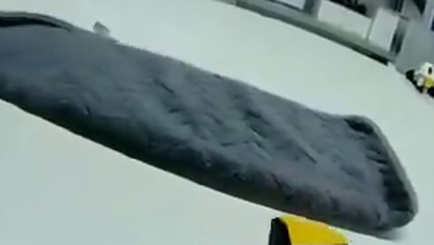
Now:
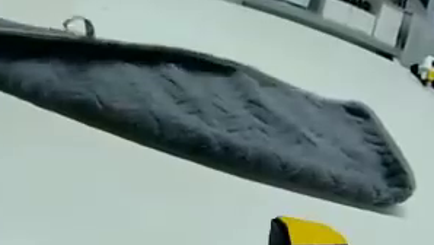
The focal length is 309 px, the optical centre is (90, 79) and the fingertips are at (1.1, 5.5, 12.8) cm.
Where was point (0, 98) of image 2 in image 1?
out of view
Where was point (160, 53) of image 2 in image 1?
[151, 58]
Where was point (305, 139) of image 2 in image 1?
[304, 155]
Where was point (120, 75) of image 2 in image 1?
[109, 79]
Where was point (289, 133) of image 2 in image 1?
[287, 148]
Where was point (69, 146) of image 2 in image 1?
[62, 152]
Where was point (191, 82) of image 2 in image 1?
[186, 89]
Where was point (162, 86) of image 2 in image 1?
[154, 94]
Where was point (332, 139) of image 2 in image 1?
[333, 155]
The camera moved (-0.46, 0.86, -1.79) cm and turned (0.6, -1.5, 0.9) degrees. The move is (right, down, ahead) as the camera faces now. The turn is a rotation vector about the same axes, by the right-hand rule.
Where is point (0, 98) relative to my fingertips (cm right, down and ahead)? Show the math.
Match in image 1: out of view, so can't triangulate
Depth ≈ 26.0 cm
Right of the camera ≈ -7.8 cm
Down from the camera ≈ 1.6 cm
Offset = (right, down, depth) - fingertips = (-7.8, 1.6, 26.0) - (1.1, 5.5, 12.8) = (-8.9, -3.9, 13.2) cm
Is that point where the fingertips would close? no
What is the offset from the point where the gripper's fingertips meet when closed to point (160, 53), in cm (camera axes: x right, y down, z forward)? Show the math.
Match in image 1: (151, 58)
Lens distortion: small
With the camera's turn undone = (151, 58) rotated by (-0.6, 1.5, -0.9) degrees = (159, 60)
Disparity in y = 60 - 53 = 7 px, too small to triangulate
Depth ≈ 31.2 cm
Right of the camera ≈ 7.3 cm
Down from the camera ≈ -2.7 cm
Offset = (right, down, depth) - fingertips = (7.3, -2.7, 31.2) - (1.1, 5.5, 12.8) = (6.2, -8.2, 18.4) cm
Is that point where the fingertips would close? no
